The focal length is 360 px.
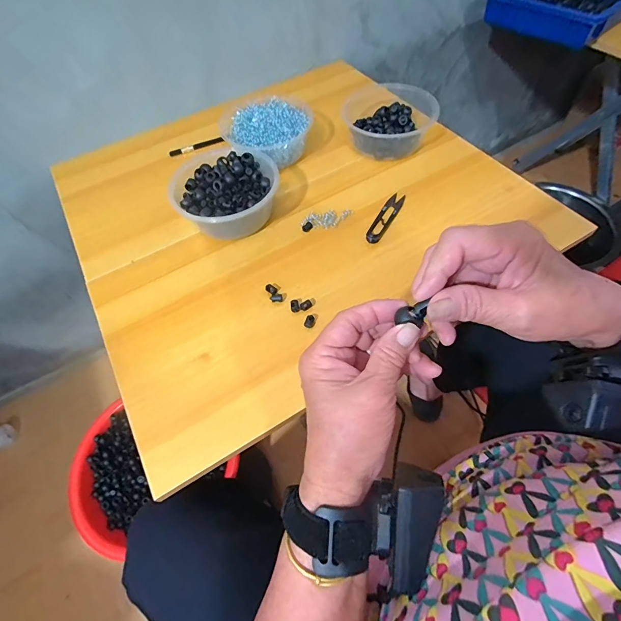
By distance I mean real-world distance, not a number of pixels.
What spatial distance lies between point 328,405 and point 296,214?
0.348 metres

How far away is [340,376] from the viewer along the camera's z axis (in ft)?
0.705

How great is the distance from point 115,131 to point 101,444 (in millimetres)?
592

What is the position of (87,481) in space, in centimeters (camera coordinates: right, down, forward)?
(-44.3, 33.9, 71.1)

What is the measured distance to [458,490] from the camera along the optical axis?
0.914 feet

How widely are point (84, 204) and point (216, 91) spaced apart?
1.017 ft

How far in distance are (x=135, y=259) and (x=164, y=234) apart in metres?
0.053

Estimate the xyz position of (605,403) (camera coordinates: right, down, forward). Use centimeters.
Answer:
(17.1, 5.4, 20.8)

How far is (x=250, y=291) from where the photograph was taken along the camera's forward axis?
1.416 ft

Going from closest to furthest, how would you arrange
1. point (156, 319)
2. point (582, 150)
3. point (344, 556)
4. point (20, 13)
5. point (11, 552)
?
point (344, 556) → point (156, 319) → point (20, 13) → point (11, 552) → point (582, 150)

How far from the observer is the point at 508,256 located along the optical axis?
0.639 ft

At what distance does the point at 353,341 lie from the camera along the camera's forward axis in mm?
229

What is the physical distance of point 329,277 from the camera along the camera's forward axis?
0.437 m

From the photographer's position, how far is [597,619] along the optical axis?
0.146 metres

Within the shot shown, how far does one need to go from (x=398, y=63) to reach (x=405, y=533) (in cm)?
87.0

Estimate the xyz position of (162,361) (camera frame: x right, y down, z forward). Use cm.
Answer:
(-16.0, 5.5, 38.6)

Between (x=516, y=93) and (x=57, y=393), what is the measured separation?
147.5cm

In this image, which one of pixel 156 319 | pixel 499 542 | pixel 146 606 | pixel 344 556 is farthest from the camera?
pixel 156 319

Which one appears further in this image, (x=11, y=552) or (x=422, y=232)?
(x=11, y=552)

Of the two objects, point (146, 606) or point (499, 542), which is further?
point (146, 606)

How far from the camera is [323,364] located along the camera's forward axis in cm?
21.9

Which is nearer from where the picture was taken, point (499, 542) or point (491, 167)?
point (499, 542)

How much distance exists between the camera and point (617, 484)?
197mm
